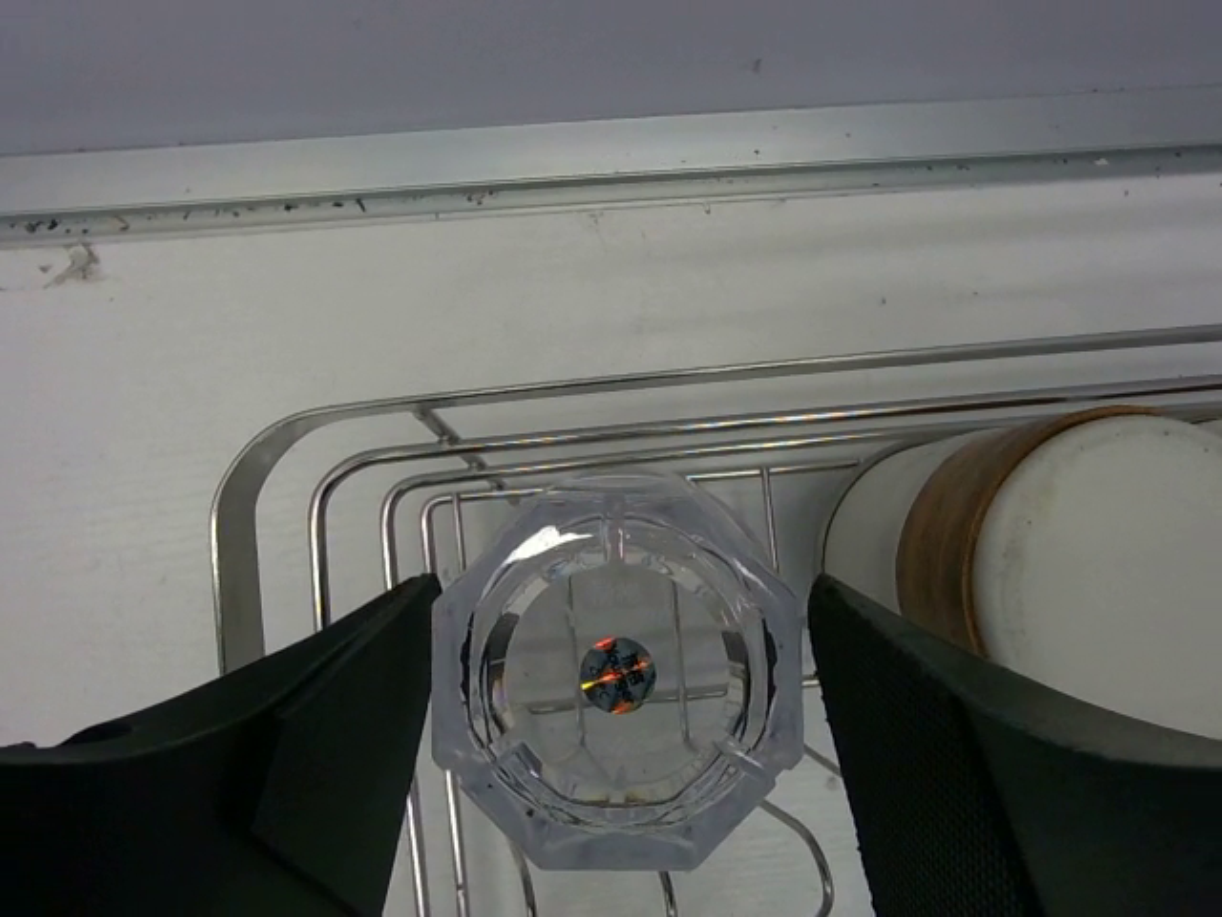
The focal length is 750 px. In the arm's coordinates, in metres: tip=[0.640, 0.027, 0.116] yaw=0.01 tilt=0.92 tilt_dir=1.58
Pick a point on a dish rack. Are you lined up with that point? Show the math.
Dish rack: pixel (753, 453)
Going straight down, the gripper lands at: (619, 560)
Gap right in the picture ~ 0.042 m
Gap up in the picture ~ 0.027 m
Picture right, in the arm's axes = (cos(yaw), sin(yaw)) = (cos(0.01), sin(0.01)) = (1.000, 0.010)
Picture up, in the arm's axes = (-sin(yaw), cos(yaw)) = (-0.010, 1.000)
Move = gap right * picture right + gap up * picture up = 0.042 * (1.000, 0.010) + 0.027 * (-0.010, 1.000) = (0.042, 0.027) m
Goal = tip + move = (0.640, 0.027) + (0.042, 0.027) = (0.682, 0.054) m
Length of the move = sqrt(0.042**2 + 0.027**2) = 0.050 m
Lined up (within 0.02 m)? 0.050 >= 0.02, so no
